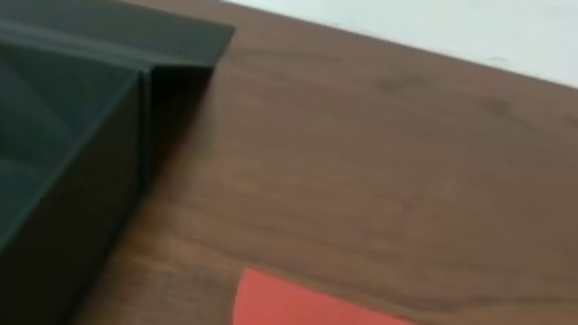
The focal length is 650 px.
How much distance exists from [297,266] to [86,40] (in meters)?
0.261

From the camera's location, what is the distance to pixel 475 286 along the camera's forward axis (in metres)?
0.356

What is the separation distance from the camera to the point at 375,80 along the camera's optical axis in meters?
0.533

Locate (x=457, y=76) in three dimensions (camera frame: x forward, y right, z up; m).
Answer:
(0.566, 0.151, 0.076)

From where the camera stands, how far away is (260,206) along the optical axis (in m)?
0.386

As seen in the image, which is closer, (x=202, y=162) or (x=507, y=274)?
(x=507, y=274)

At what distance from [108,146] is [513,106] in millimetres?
359

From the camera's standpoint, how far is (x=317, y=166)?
42.6 centimetres

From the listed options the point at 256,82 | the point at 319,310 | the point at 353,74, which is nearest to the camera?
the point at 319,310

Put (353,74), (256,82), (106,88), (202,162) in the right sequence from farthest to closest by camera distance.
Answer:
1. (353,74)
2. (256,82)
3. (202,162)
4. (106,88)

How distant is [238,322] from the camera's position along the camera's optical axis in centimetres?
30.0

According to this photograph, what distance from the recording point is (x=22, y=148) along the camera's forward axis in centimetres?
37.2

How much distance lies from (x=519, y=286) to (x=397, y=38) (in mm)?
289

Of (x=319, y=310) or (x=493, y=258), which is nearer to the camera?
(x=319, y=310)

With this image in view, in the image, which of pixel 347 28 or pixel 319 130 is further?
pixel 347 28

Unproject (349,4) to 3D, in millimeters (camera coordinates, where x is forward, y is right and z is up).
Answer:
(574, 56, 140)

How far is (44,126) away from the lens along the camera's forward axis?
361 millimetres

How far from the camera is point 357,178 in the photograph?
42.3 cm

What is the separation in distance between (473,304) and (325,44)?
303 millimetres

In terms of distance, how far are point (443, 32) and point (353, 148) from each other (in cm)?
18.3

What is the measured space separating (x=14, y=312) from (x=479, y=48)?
0.450 metres

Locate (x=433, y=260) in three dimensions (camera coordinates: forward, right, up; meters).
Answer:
(0.368, 0.085, -0.057)

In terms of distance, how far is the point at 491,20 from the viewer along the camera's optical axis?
1.811 ft
